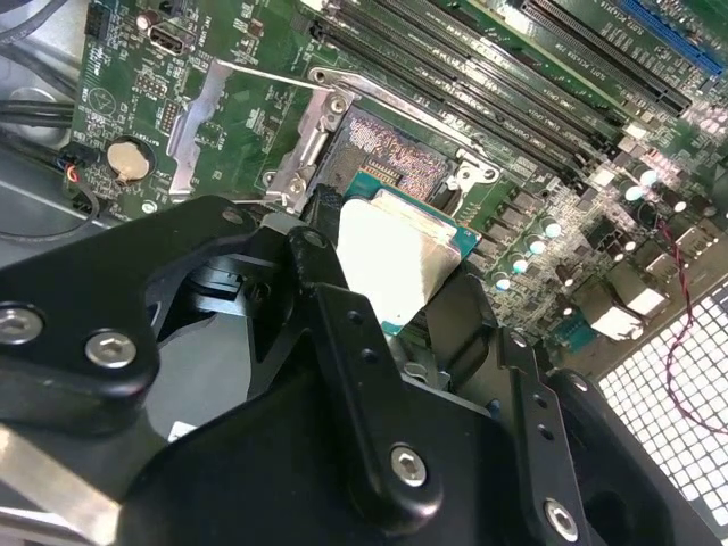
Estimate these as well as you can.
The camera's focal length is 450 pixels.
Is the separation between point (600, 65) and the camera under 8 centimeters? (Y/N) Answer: N
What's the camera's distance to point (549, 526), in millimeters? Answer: about 65 millimeters
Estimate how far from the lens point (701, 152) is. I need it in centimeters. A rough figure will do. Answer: about 22 centimeters
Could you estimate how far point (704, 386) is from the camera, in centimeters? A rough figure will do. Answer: about 20 centimeters
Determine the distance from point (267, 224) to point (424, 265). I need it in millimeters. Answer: about 54 millimeters
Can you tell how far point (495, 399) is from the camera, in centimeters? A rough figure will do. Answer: about 10 centimeters
